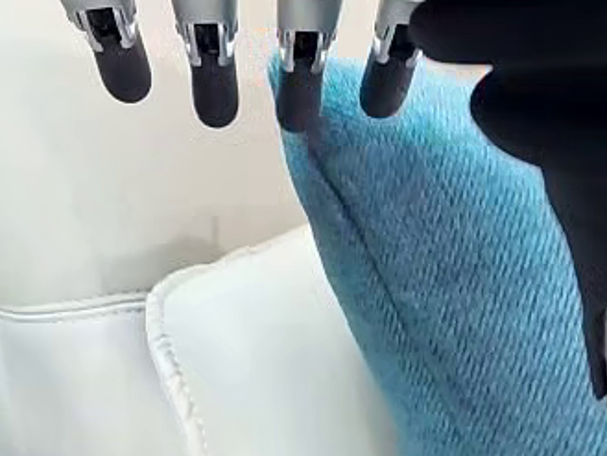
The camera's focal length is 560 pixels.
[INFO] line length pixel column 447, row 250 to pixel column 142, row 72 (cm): 9.9
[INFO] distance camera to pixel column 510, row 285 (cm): 15.4
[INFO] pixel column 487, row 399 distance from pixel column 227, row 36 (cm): 12.6
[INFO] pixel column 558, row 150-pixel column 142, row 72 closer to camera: pixel column 558, row 150
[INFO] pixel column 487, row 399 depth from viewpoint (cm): 16.4
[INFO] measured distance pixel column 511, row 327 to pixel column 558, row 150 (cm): 10.8
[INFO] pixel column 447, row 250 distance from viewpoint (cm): 15.9
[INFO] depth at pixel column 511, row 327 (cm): 15.5
